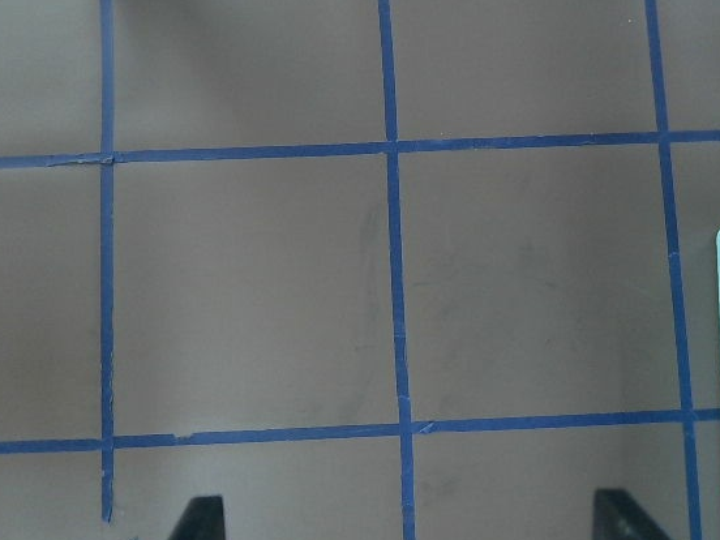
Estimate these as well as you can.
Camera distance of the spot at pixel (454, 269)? 51.6 centimeters
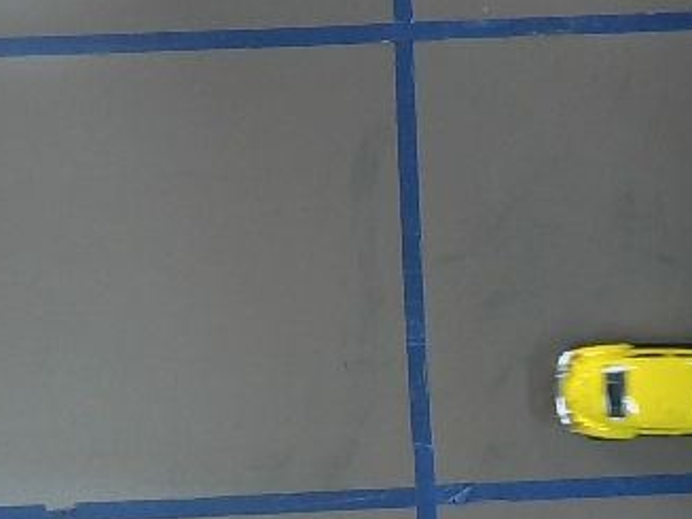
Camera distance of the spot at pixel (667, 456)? 49.9 centimeters
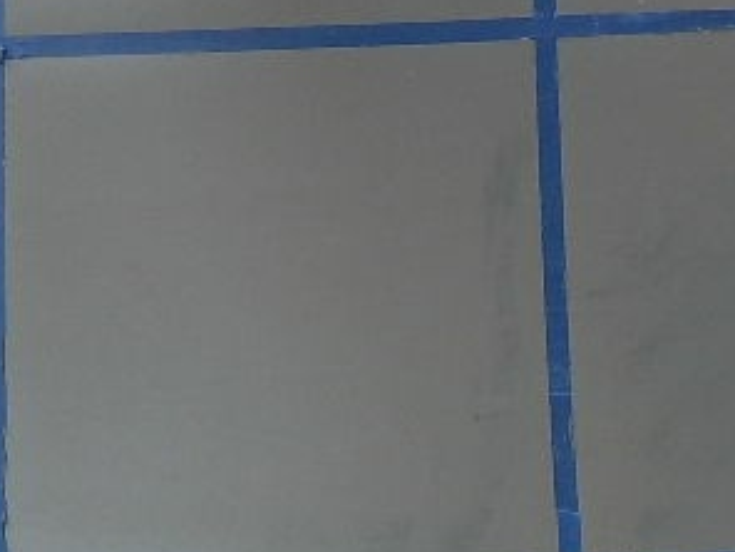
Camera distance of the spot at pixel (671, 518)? 48.6 centimeters
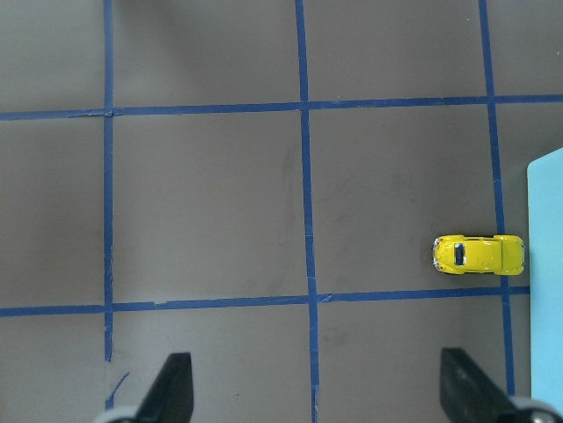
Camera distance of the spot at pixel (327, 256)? 50.2 centimeters
